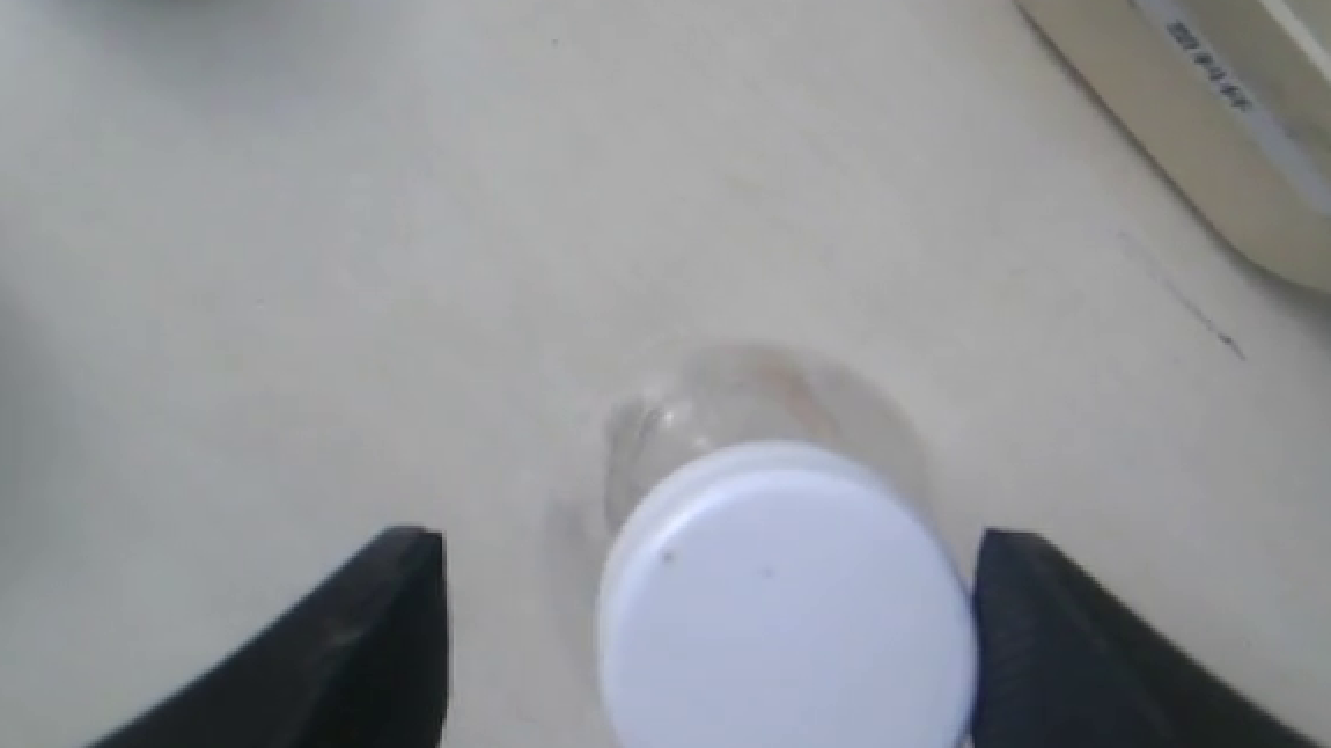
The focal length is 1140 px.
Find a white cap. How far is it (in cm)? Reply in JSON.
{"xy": [788, 675], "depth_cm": 11.4}
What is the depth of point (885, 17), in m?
0.27
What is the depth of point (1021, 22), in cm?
27.5
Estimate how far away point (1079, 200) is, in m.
0.28
